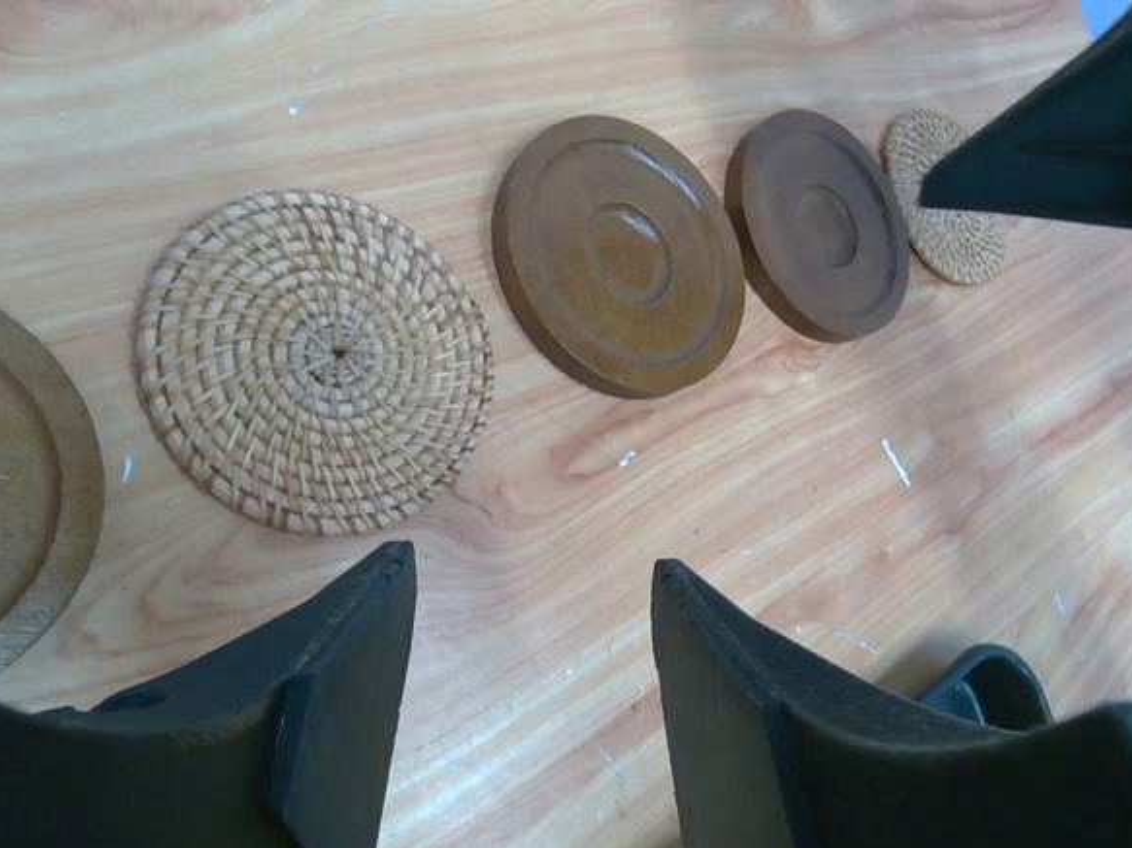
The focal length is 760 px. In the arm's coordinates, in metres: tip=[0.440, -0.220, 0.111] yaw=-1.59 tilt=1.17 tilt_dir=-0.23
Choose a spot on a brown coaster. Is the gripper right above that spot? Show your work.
Brown coaster: at (614, 247)
Going straight down, the gripper lands at: (390, 597)
Gap right in the picture ≈ 0.074 m
Gap up in the picture ≈ 0.135 m
Picture right, in the arm's axes = (cos(yaw), sin(yaw)) = (cos(-1.59), sin(-1.59)) = (-0.019, -1.000)
Picture up, in the arm's axes = (-sin(yaw), cos(yaw)) = (1.000, -0.019)
Move = gap right × picture right + gap up × picture up = 0.074 × (-0.019, -1.000) + 0.135 × (1.000, -0.019) = (0.134, -0.077) m
New position = tip + move = (0.440, -0.220) + (0.134, -0.077) = (0.574, -0.297) m
Distance to move = √(0.134² + (-0.077)²) = 0.155 m
Lined up (within 0.02 m)? 0.155 ≥ 0.02, so no
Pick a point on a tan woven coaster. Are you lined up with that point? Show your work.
Tan woven coaster: at (313, 348)
Going straight down, the gripper lands at: (390, 597)
Gap right in the picture ≈ -0.031 m
Gap up in the picture ≈ 0.071 m
Picture right, in the arm's axes = (cos(yaw), sin(yaw)) = (cos(-1.59), sin(-1.59)) = (-0.019, -1.000)
Picture up, in the arm's axes = (-sin(yaw), cos(yaw)) = (1.000, -0.019)
Move = gap right × picture right + gap up × picture up = -0.031 × (-0.019, -1.000) + 0.071 × (1.000, -0.019) = (0.072, 0.030) m
New position = tip + move = (0.440, -0.220) + (0.072, 0.030) = (0.512, -0.190) m
Distance to move = √(0.072² + 0.030²) = 0.078 m
Lined up (within 0.02 m)? 0.078 ≥ 0.02, so no
